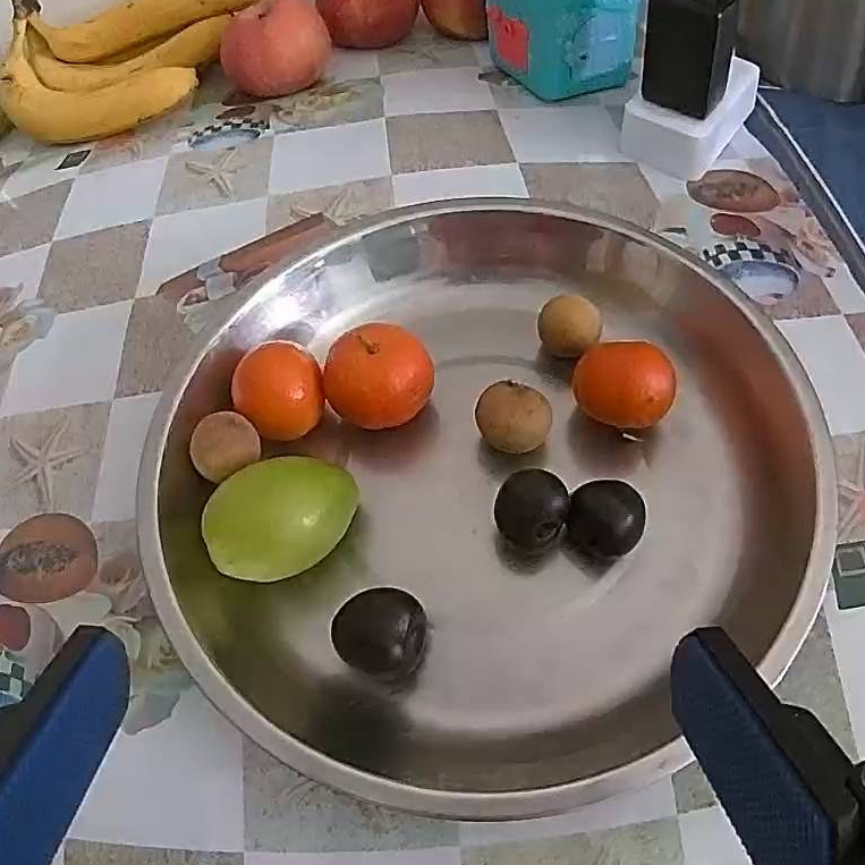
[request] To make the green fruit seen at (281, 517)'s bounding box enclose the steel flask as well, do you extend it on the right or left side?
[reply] right
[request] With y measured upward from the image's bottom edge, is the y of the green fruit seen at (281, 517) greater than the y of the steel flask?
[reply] no
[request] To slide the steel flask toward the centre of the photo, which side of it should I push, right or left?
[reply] right
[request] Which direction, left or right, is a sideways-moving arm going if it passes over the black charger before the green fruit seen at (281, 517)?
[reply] left
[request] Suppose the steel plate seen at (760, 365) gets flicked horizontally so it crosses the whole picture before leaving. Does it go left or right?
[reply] left
